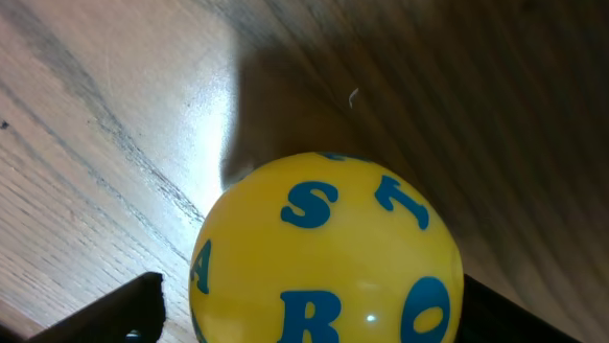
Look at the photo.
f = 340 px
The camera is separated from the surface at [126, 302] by 7.6 cm.
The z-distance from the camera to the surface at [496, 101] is 9.7 cm.
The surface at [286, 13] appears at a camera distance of 9.2 cm.
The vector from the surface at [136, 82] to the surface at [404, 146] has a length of 8.6 cm.
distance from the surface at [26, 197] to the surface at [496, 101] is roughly 16.9 cm
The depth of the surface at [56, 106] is 11.1 cm.
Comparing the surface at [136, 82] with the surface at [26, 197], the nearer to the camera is the surface at [136, 82].
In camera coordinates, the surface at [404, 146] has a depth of 10.5 cm.
